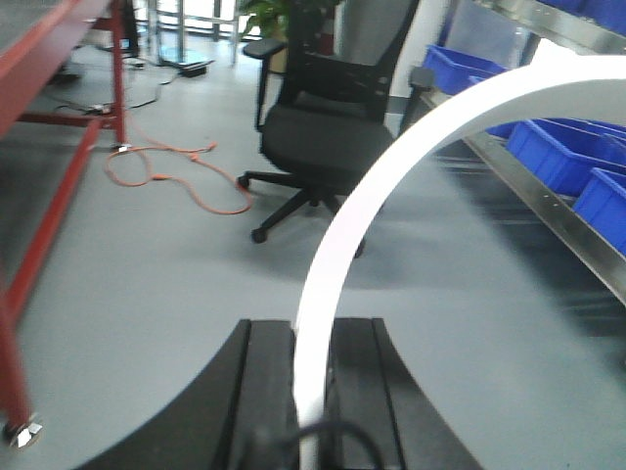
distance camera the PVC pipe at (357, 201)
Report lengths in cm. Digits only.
10.7
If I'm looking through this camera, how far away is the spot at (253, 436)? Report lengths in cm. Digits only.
7.6
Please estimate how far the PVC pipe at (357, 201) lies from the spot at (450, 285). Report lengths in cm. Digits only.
177.9
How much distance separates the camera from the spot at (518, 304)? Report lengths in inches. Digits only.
69.6
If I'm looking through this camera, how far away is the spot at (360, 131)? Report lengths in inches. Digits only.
70.5
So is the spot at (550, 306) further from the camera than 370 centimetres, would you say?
no
